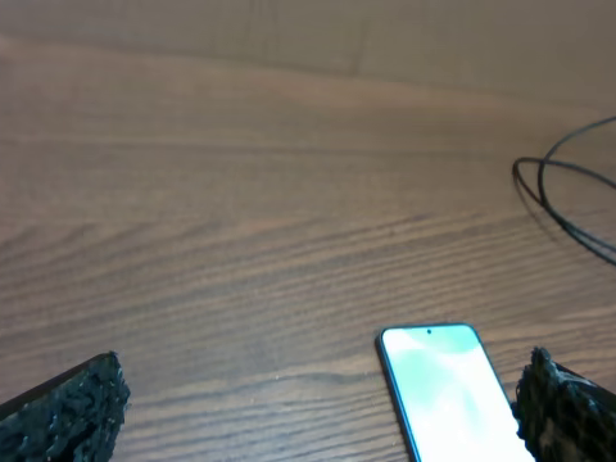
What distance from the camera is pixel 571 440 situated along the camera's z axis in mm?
78

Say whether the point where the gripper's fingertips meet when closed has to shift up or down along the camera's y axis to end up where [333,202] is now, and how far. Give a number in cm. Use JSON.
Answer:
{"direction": "up", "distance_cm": 5.9}

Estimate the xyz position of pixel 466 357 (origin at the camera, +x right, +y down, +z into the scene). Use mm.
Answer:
(104, 83, 268)

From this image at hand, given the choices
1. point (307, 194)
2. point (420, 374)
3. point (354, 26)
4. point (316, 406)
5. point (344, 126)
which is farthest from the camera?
point (354, 26)

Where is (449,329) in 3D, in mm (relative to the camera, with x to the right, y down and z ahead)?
(98, 67, 281)

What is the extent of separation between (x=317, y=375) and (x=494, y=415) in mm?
110

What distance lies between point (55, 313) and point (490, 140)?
0.493 meters

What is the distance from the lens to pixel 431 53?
552 mm

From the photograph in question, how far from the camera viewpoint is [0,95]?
0.349 m

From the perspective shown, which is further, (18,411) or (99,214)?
(99,214)

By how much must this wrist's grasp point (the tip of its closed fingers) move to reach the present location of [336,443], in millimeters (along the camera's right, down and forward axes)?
(11, 80, 126)

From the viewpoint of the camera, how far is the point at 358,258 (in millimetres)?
319

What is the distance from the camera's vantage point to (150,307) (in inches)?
9.88

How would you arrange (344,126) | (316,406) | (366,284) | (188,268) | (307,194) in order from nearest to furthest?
(316,406) → (188,268) → (366,284) → (307,194) → (344,126)

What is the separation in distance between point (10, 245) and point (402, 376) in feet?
0.813

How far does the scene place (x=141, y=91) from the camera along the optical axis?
1.317ft

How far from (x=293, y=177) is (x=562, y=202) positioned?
0.317m

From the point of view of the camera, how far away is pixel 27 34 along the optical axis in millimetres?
416

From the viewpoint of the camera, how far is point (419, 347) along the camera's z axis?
0.871ft

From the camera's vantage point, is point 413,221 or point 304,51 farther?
point 304,51

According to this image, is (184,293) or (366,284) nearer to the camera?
(184,293)

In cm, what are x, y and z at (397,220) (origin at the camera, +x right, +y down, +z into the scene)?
(7.8, -0.9, 36.2)

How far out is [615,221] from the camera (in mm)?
459

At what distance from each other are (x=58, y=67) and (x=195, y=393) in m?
0.340

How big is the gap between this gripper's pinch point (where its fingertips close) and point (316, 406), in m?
0.152

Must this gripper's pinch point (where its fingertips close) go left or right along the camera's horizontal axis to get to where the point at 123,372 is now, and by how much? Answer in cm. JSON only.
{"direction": "left", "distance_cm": 10.0}

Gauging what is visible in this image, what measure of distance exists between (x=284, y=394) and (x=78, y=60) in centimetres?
37.6
